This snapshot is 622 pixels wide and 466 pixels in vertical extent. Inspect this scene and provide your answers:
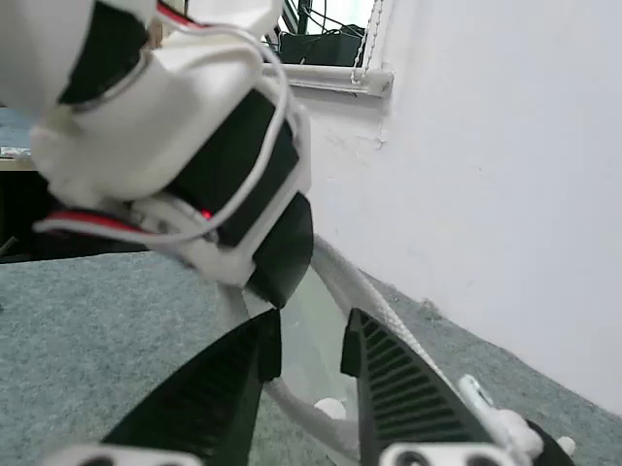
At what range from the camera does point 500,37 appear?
18.81 inches

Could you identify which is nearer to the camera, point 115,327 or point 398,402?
point 398,402

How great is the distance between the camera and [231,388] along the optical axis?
0.308ft

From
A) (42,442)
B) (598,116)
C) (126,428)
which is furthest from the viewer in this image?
(598,116)

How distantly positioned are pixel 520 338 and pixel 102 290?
48.7 centimetres

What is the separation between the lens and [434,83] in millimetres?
549

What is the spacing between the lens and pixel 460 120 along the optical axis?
0.533 meters

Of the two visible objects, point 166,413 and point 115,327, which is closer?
point 166,413

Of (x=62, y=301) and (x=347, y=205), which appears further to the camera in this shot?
(x=347, y=205)

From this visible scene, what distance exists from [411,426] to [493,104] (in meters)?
0.491

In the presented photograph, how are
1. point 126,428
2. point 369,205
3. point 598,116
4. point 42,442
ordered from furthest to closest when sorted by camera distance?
point 369,205, point 598,116, point 42,442, point 126,428

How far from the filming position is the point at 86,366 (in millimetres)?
373

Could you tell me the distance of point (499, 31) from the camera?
0.477 metres

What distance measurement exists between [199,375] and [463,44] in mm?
521

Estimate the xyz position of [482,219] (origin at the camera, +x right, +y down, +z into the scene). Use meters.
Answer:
(0.201, -0.017, 0.542)

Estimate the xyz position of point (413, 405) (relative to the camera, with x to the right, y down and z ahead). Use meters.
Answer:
(0.019, 0.035, 0.089)

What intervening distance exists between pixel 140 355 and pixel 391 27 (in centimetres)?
49.4

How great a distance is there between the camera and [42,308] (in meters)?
0.431

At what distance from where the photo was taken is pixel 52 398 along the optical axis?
1.105 ft

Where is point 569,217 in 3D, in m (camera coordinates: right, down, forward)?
(0.265, -0.017, 0.468)

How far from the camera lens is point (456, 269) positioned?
23.08 inches

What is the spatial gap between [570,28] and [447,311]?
0.357 m

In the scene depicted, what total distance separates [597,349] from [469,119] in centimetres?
28.9
